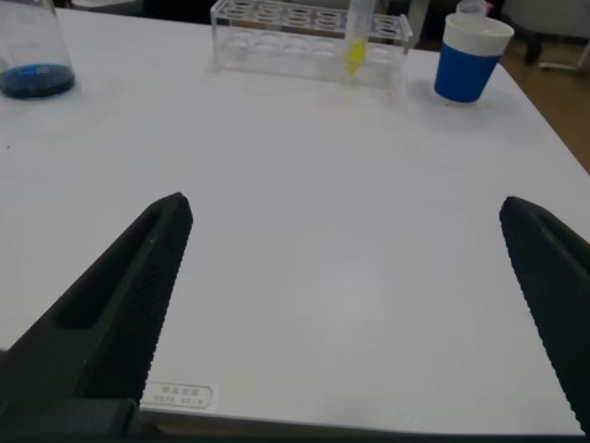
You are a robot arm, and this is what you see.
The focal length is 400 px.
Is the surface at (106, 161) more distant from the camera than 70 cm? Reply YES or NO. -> NO
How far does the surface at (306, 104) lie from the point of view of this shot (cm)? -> The depth is 46.9 cm.
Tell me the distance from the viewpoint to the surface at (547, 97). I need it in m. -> That's 2.303 m.
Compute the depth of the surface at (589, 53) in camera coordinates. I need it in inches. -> 99.9 in, roughly.
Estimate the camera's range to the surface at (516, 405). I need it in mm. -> Estimated at 218 mm.
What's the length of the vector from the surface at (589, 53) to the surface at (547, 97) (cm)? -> It's about 62.1 cm.
